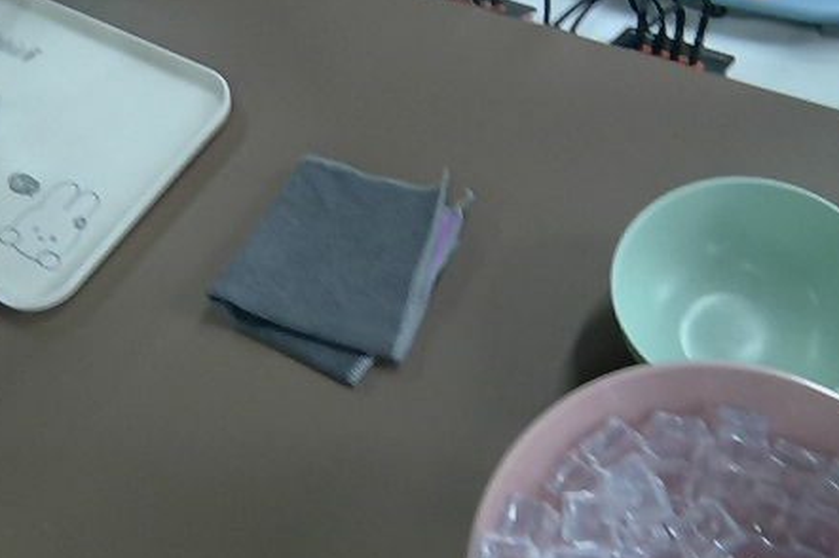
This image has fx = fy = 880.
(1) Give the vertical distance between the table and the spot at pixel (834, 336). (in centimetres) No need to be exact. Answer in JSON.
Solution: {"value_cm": 2}
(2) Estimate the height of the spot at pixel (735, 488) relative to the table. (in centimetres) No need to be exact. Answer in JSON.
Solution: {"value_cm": 5}
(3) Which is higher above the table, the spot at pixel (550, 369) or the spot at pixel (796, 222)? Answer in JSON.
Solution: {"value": "spot at pixel (796, 222)"}
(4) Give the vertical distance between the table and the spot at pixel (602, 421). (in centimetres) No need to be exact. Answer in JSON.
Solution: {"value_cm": 6}
